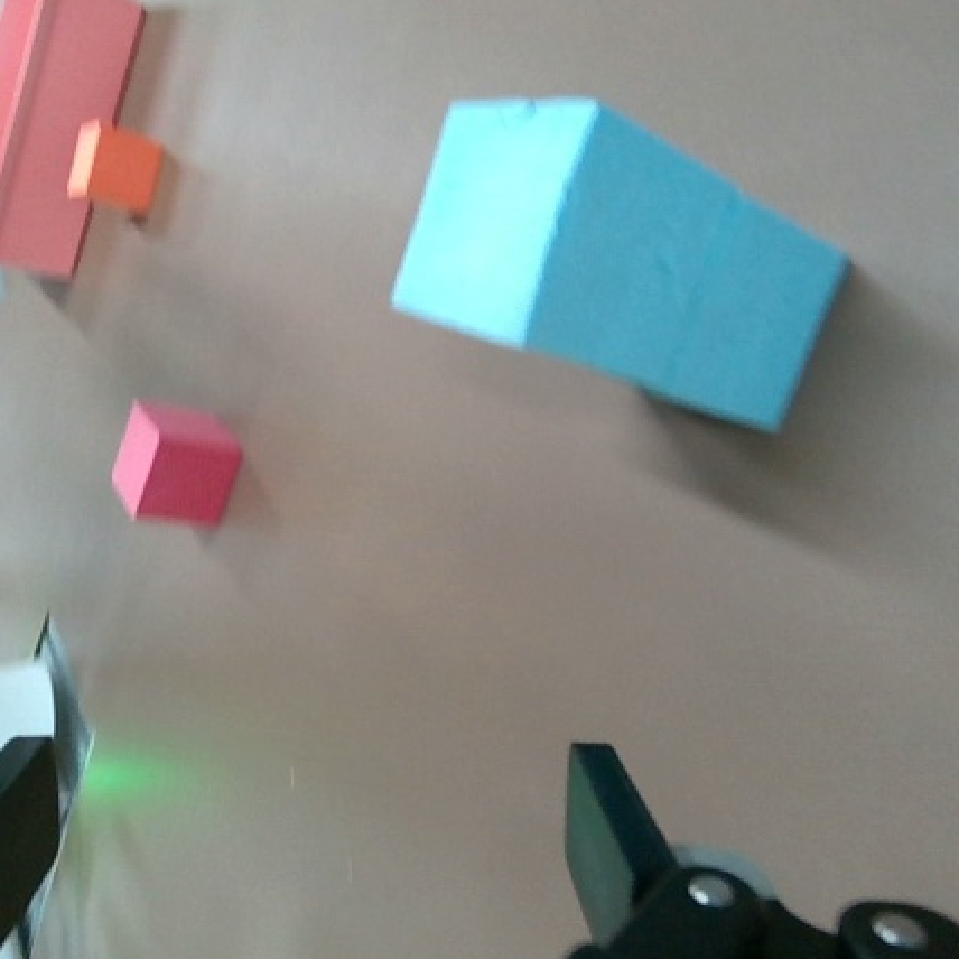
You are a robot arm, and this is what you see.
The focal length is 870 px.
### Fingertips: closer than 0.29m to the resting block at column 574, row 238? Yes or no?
Yes

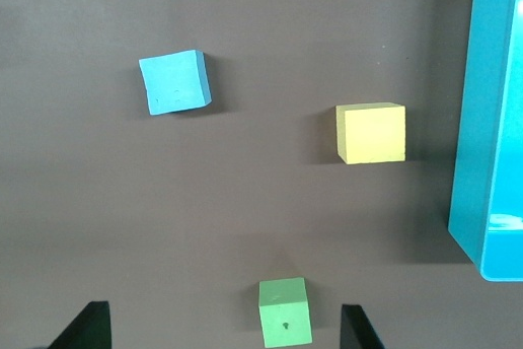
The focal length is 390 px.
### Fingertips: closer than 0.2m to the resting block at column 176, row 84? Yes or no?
No

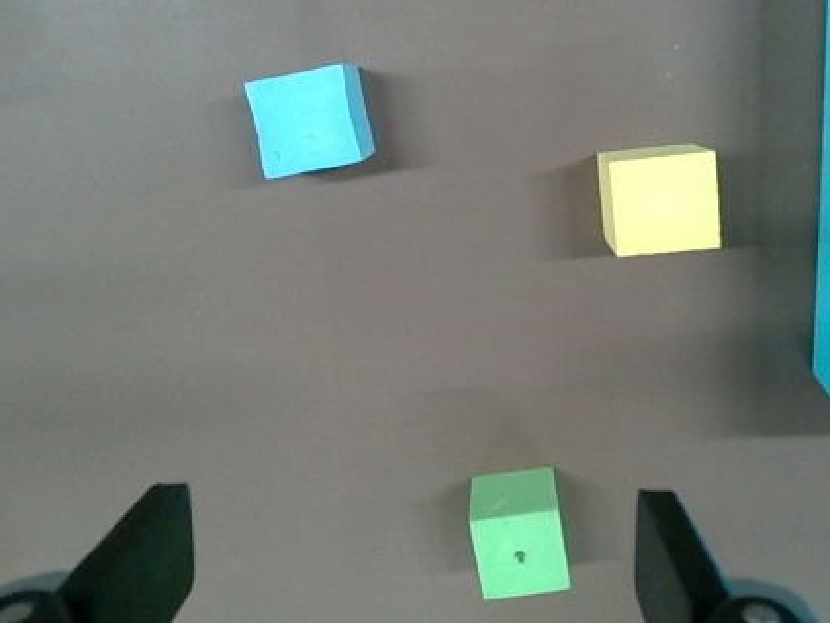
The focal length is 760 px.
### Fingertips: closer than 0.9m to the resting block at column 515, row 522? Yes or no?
Yes

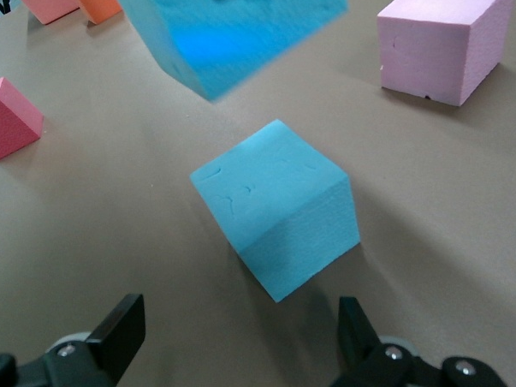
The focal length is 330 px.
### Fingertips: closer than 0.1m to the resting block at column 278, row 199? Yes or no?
Yes

